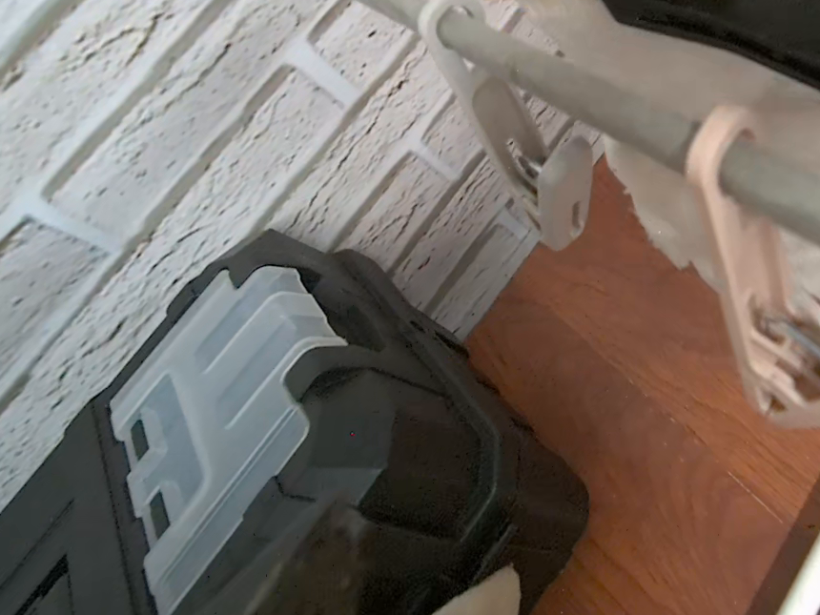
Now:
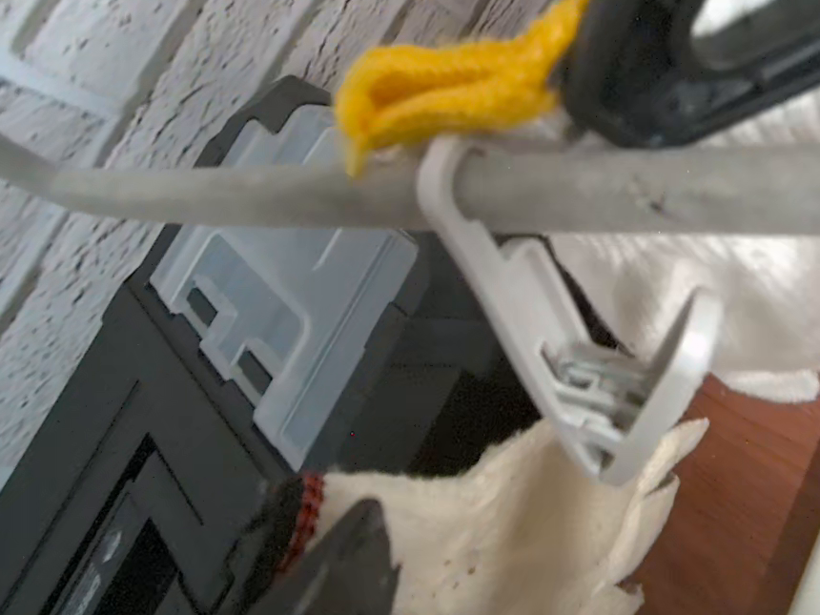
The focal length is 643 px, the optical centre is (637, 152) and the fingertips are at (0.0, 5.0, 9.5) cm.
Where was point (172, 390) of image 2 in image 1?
[94, 516]
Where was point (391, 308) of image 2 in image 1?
[273, 482]
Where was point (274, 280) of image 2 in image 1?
[195, 430]
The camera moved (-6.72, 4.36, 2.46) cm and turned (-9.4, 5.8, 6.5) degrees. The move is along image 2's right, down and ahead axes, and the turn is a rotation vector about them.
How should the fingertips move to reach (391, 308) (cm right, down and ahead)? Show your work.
Match in image 1: (273, 482)
Lens distortion: small
Without the rotation = (273, 482) rotated by (9.4, -5.8, -6.5) degrees = (247, 414)
Parallax in x = 247 − 391 = -144 px
Pixels from centre = 247 − 637 = -390 px
Depth = (focal length × move right − pixels from centre × move ahead) ÷ parallax = (643 × (-6.72) − (-390) × 2.46) ÷ (-144) = (-4320.96 − (-959.4)) ÷ (-144) = -3361.56 ÷ (-144) = 23.3 cm
Right of the camera ≈ -8.9 cm
Down from the camera ≈ 5.3 cm
Offset = (right, down, depth) − fingertips = (-8.9, 5.3, 23.3) − (0.0, 5.0, 9.5) = (-8.9, 0.3, 13.8) cm
Between the fingers? no
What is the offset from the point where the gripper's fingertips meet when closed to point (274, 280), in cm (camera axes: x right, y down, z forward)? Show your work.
Match in image 1: (195, 430)
Lens distortion: small
Without the rotation = (195, 430) rotated by (9.4, -5.8, -6.5) degrees = (155, 379)
Parallax in x = 155 − 274 = -119 px
Pixels from centre = 155 − 637 = -482 px
Depth = (focal length × move right − pixels from centre × move ahead) ÷ parallax = (643 × (-6.72) − (-482) × 2.46) ÷ (-119) = (-4320.96 − (-1185.72)) ÷ (-119) = -3135.24 ÷ (-119) = 26.3 cm
Right of the camera ≈ -14.8 cm
Down from the camera ≈ 4.9 cm
Offset = (right, down, depth) − fingertips = (-14.8, 4.9, 26.3) − (0.0, 5.0, 9.5) = (-14.8, -0.1, 16.8) cm
Between the fingers? no
